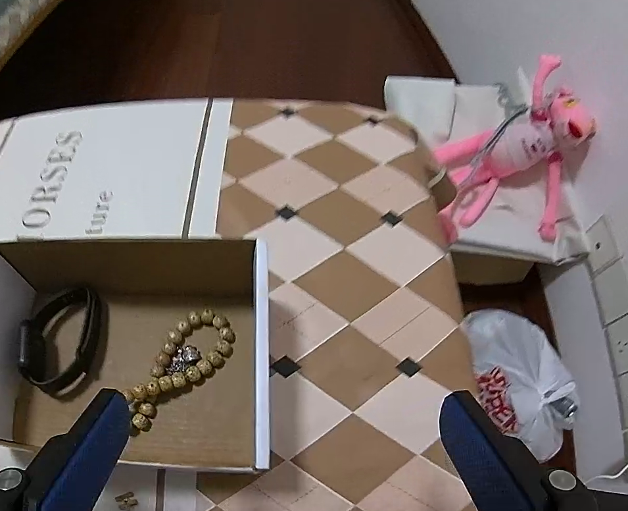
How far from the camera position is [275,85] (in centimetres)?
109.1

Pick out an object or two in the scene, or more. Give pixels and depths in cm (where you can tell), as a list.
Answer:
- black watch (59, 344): 23.3 cm
- wooden bead bracelet (187, 354)
- cardboard box (260, 348): 18.4 cm

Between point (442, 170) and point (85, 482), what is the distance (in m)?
0.464

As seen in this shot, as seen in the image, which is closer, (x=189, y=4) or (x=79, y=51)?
(x=79, y=51)

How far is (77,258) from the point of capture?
0.216 m

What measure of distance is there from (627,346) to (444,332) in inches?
18.81

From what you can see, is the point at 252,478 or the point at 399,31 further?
the point at 399,31

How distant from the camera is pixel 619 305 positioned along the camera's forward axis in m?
0.526

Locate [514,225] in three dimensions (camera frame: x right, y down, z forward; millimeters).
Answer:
(361, -58, 666)

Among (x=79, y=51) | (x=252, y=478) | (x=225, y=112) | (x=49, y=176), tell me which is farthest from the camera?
(x=79, y=51)

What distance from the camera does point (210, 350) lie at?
0.805 ft

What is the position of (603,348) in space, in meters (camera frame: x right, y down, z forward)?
(0.501, 0.148, 0.552)

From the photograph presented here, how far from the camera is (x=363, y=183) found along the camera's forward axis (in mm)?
336

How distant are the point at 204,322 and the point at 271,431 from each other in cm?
8.2

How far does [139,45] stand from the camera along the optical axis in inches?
45.50

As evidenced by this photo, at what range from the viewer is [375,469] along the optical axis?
0.730 ft

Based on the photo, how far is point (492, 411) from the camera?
1.695ft

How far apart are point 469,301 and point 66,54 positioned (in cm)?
146.4
